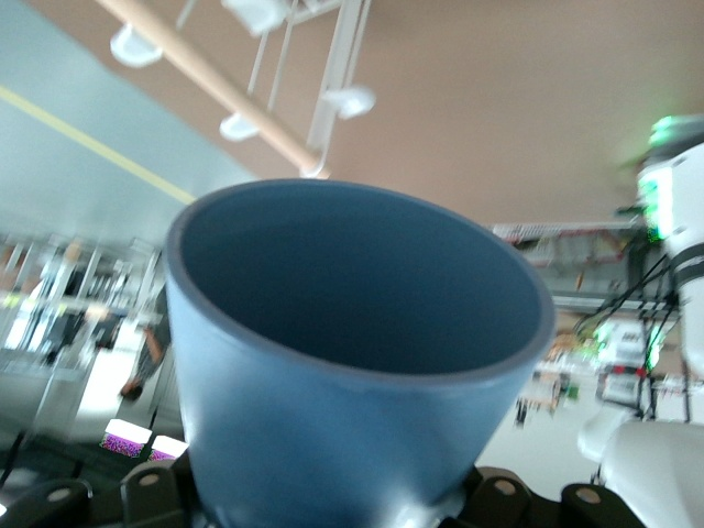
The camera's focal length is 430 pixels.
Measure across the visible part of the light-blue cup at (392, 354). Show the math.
True span ≈ 6.5 cm
Edge pixels: (176, 354), (541, 354)
Span in the image = 541 − 176 = 365 px
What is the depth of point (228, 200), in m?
0.10
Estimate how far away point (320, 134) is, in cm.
29.0
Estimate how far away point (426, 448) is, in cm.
7.2
